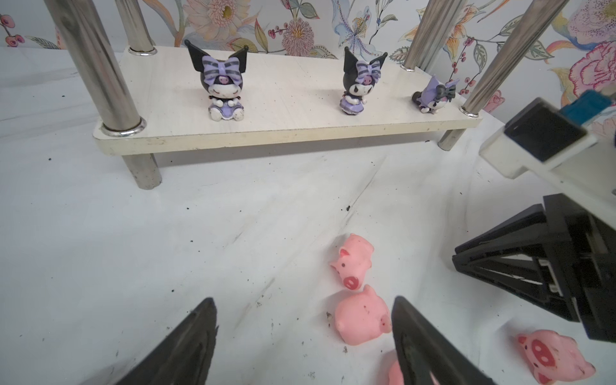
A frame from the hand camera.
Given the purple figurine located at (437, 94) and the small pink plastic pig located at (354, 262), the farther one from the lens is the purple figurine.
Seen from the camera, the purple-white figurine located at (221, 72) lies at a depth of 184 mm.
End to end, the small pink plastic pig located at (354, 262) spans about 40 mm.
